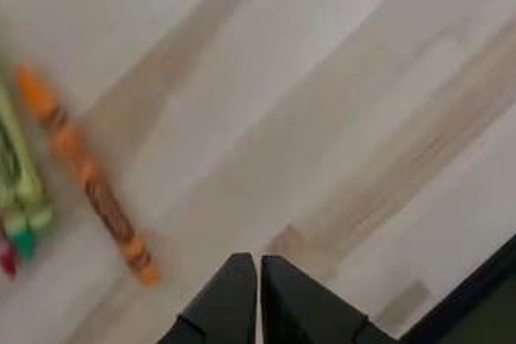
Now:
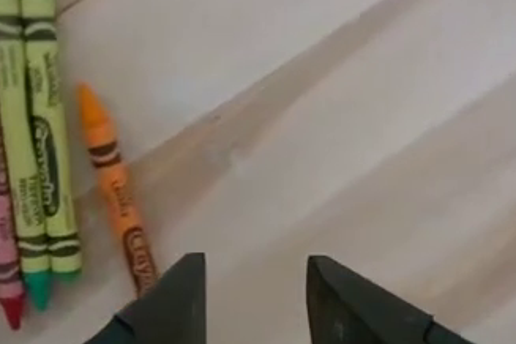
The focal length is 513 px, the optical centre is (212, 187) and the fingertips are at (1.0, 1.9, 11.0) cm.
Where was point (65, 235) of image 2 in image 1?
[34, 196]
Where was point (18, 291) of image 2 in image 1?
[6, 247]
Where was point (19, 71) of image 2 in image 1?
out of view
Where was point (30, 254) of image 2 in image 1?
[9, 218]
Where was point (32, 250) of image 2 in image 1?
[8, 213]
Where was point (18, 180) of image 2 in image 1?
out of view
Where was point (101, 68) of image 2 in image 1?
[28, 43]
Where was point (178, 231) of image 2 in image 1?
[133, 168]
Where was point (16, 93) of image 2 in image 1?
out of view
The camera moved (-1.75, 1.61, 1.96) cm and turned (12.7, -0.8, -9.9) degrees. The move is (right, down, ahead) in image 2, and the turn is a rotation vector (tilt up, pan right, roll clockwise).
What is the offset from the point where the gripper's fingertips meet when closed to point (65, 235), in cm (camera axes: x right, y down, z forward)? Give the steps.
Same point in image 1: (34, 196)
Lens distortion: small
Corrected for the turn = (34, 196) rotated by (-12.7, 0.8, 9.9) degrees = (29, 280)
Disparity in y = 280 − 235 = 45 px
Pixels from centre = 280 − 187 = 93 px
Depth = (focal length × move down − pixels from centre × move ahead) ÷ disparity = (513 × 1.61 − 93 × 1.96) ÷ 45 = (825.93 − 182.28) ÷ 45 = 643.65 ÷ 45 = 14.3 cm
Right of the camera = (x − centre x) × depth ÷ focal length = (65 − 212) × 14.3 ÷ 513 = -4.1 cm
Down from the camera = (y − centre y) × depth ÷ focal length = (235 − 187) × 14.3 ÷ 513 = 1.3 cm
From the fingertips = (right, down, depth) − fingertips = (-4.1, 1.3, 14.3) − (1.0, 1.9, 11.0) = (-5.1, -0.6, 3.3) cm
Would the fingertips close on that exact spot? no
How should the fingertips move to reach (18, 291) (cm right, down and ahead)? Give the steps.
Same point in image 1: (6, 247)
Lens distortion: small
Corrected for the turn = (6, 247) rotated by (-12.7, 0.8, 9.9) degrees = (-12, 328)
Disparity in y = 328 − 291 = 37 px
Pixels from centre = 328 − 187 = 141 px
Depth = (focal length × move down − pixels from centre × move ahead) ÷ disparity = (513 × 1.61 − 141 × 1.96) ÷ 37 = (825.93 − 276.36) ÷ 37 = 549.57 ÷ 37 = 14.9 cm
Right of the camera = (x − centre x) × depth ÷ focal length = (18 − 212) × 14.9 ÷ 513 = -5.6 cm
Down from the camera = (y − centre y) × depth ÷ focal length = (291 − 187) × 14.9 ÷ 513 = 3.0 cm
From the fingertips = (right, down, depth) − fingertips = (-5.6, 3.0, 14.9) − (1.0, 1.9, 11.0) = (-6.6, 1.1, 3.9) cm
Would the fingertips close on that exact spot? no
